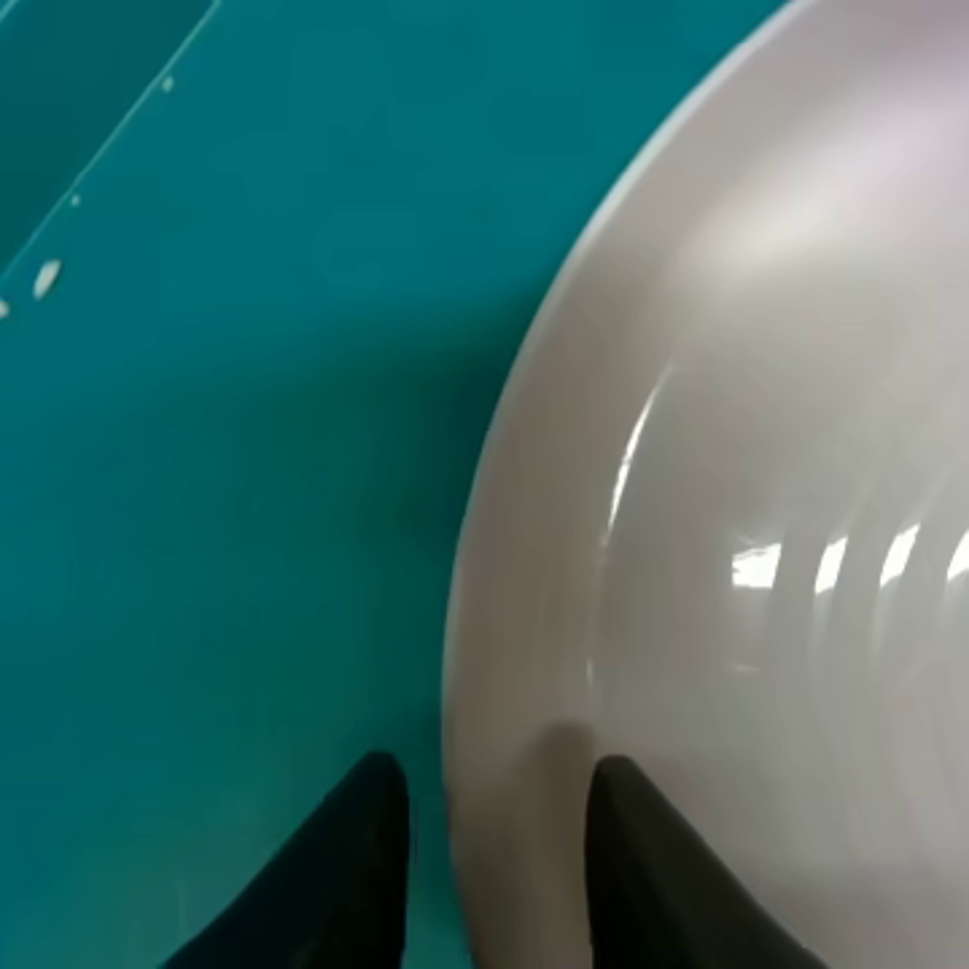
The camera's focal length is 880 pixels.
1. In the camera on the hand, the plate at pixel (932,485) is how much up or down from the gripper center line? No need to be exact. Don't use digits.
up: three centimetres
2. What lateral offset separates the teal tray at pixel (100,539) from the gripper's fingertips? No need to be exact. Don't use digits.
left: five centimetres
3. How far ahead of the fingertips is the teal tray at pixel (100,539), measured along the gripper's pointing direction? No need to be exact. Don't use digits.
three centimetres
4. which way to nudge the arm for the plate at pixel (932,485), left or right
right
5. Which direction, up or down in its own view, must the hand go to point right at the teal tray at pixel (100,539)?
up
